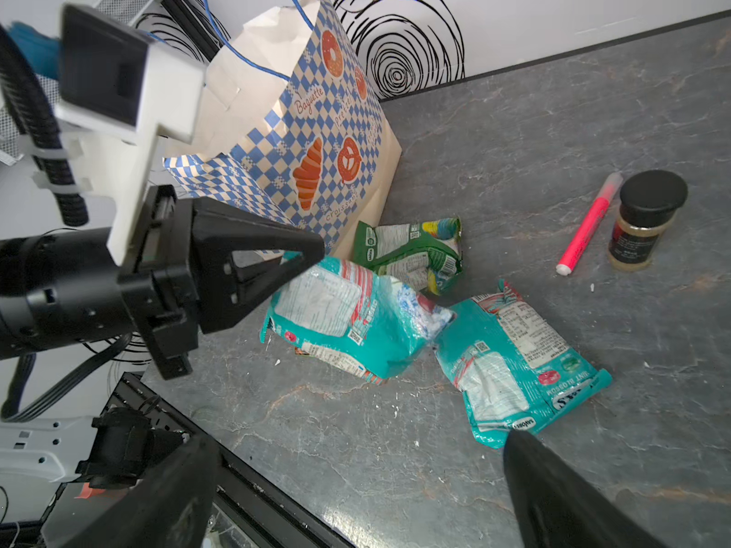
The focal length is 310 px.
Question: Let me know the depth of the surface at (33, 303). Report lengths in meters.
Answer: Roughly 0.139 metres from the viewpoint.

Question: In this picture, how far from the camera is the surface at (566, 341) (meters)?
Answer: About 0.324 metres from the camera.

Question: the depth at the surface at (624, 418) (meters)?
Answer: Roughly 0.279 metres.

Question: Looking at this photo, is the surface at (176, 486) farther from the camera than the surface at (33, 202)? Yes or no?
Answer: No.

Question: Straight-line distance, the surface at (77, 473) to the surface at (33, 202) (meters)?
Answer: That's roughly 0.480 metres.

Question: Could you estimate how much farther the surface at (77, 473) is from the camera than the surface at (303, 326) (meters)?
Answer: 0.137 metres, approximately.

Question: I'm wondering how far the surface at (624, 418) is from the surface at (566, 341). Report lengths in meters.
Answer: I get 0.074 metres.

Question: How far apart, point to point, are the surface at (176, 486) and the surface at (33, 303) (meters)?
Answer: Looks like 0.132 metres.

